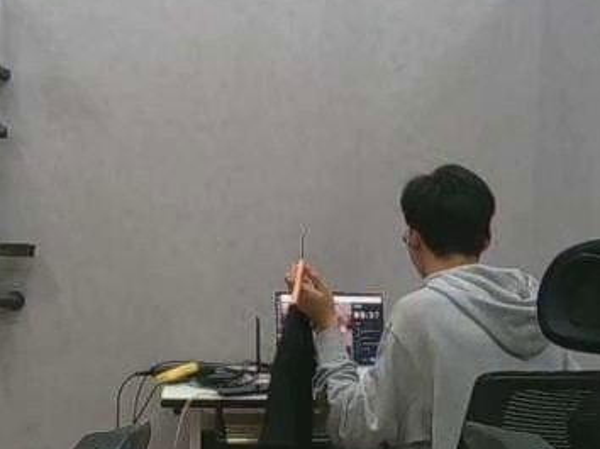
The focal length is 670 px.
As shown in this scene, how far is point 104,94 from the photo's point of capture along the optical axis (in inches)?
86.08

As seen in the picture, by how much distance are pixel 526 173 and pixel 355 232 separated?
25.25 inches

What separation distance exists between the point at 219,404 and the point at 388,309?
0.790 metres

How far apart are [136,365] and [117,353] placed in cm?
7.2

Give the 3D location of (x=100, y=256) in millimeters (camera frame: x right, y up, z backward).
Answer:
(-650, -106, -2157)

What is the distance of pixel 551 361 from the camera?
4.202 ft

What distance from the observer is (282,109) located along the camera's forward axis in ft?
7.432

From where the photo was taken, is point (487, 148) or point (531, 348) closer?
point (531, 348)

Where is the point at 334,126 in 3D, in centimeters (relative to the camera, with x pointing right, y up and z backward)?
(11.5, 32.7, -228.7)

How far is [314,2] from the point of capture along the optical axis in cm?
229.9

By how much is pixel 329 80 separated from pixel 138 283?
3.056 feet

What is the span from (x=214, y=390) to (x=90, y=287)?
651 millimetres

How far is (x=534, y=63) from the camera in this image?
7.851 ft

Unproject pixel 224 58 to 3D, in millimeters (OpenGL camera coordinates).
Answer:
(-250, 545, -2247)

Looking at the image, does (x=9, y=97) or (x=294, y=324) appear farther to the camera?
(x=9, y=97)

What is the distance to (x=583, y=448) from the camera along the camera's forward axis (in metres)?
0.990

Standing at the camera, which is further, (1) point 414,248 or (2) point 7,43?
(2) point 7,43

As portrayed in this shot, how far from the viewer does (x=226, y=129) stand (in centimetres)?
223.6

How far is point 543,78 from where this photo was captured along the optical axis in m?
2.359

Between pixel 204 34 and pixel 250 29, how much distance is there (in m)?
0.152

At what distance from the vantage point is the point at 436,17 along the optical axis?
7.723ft
